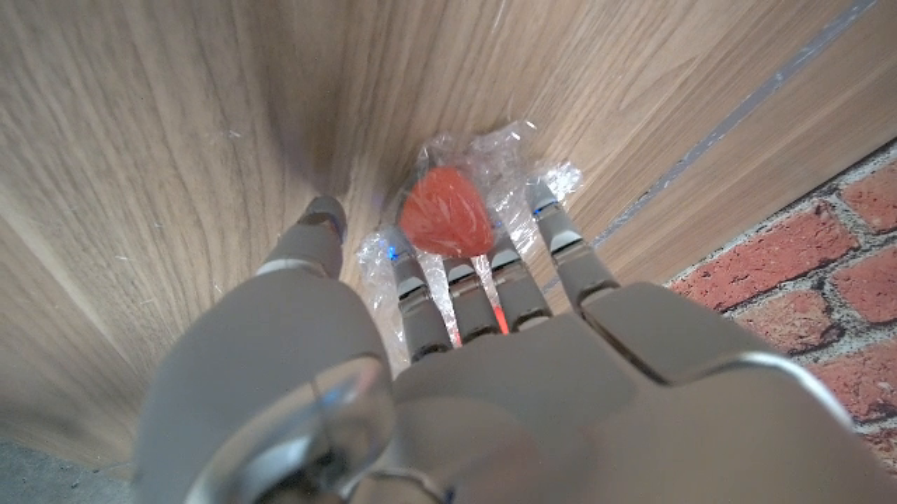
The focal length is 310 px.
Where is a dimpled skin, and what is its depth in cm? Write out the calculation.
Location: (443, 221)
Edge pixels: (420, 248), (477, 192)
Span in the image = √((477 − 420)² + (248 − 192)²) = 80 px
True span ≈ 3.4 cm
Distance from the camera = focal length × true span / span in the image = 310 × 3.4 / 80 = 13.2 cm
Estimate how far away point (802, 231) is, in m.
0.357
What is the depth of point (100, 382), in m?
0.229
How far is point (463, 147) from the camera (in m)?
0.149
